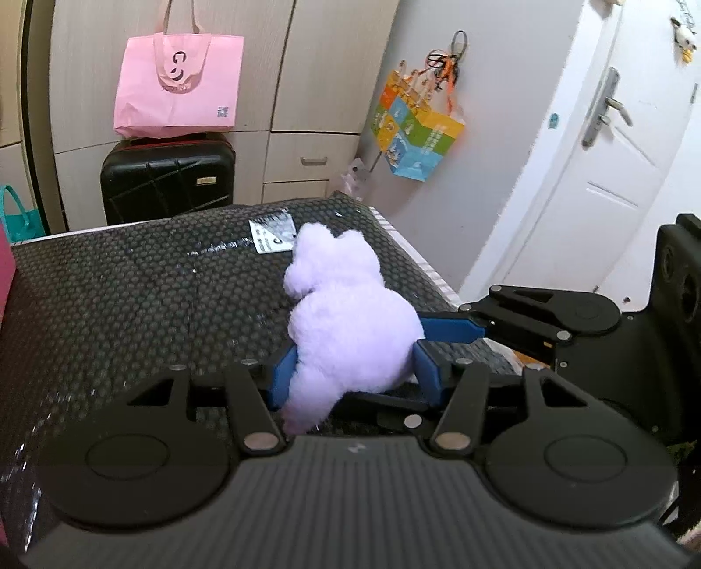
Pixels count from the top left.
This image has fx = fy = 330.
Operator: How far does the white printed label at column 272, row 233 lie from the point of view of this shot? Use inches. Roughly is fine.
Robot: 11 inches
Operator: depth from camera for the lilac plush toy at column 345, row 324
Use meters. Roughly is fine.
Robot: 0.14 meters
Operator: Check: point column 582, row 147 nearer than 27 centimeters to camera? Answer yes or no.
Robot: no
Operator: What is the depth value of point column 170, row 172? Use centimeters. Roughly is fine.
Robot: 65 centimeters
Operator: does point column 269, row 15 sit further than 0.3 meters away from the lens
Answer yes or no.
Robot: yes
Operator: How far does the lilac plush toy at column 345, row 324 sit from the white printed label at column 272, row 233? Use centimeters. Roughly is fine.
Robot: 16 centimeters
